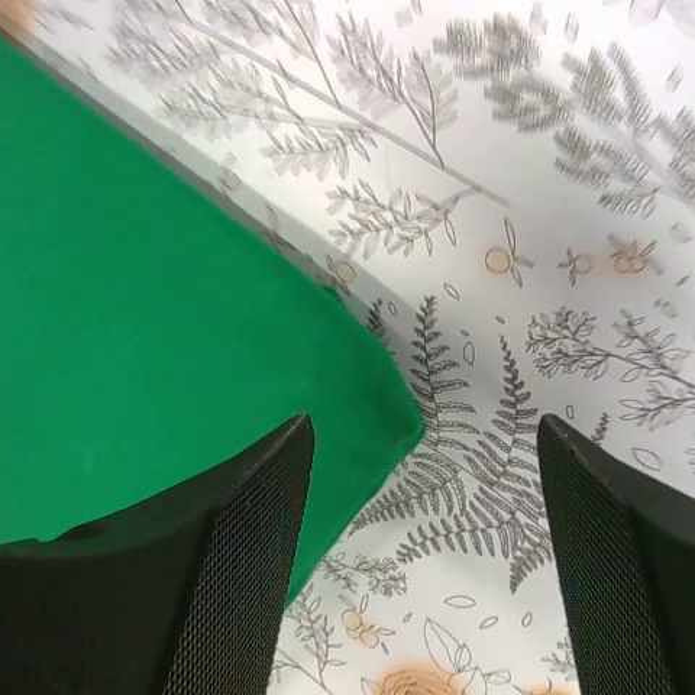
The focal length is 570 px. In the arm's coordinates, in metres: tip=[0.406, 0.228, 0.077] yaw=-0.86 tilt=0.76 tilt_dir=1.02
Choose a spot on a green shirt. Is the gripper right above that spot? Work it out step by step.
Green shirt: pixel (139, 319)
Spot straight below the gripper: (468, 383)
Gap right in the picture ≈ -0.124 m
Gap up in the picture ≈ 0.021 m
Picture right, in the arm's axes = (cos(yaw), sin(yaw)) = (cos(-0.86), sin(-0.86)) = (0.652, -0.758)
Picture up, in the arm's axes = (-sin(yaw), cos(yaw)) = (0.758, 0.652)
Move = gap right × picture right + gap up × picture up = -0.124 × (0.652, -0.758) + 0.021 × (0.758, 0.652) = (-0.065, 0.108) m
Target = tip + move = (0.406, 0.228) + (-0.065, 0.108) = (0.341, 0.336) m
Length of the move = √((-0.065)² + 0.108²) = 0.126 m
Lined up (within 0.02 m)? 0.126 ≥ 0.02, so no
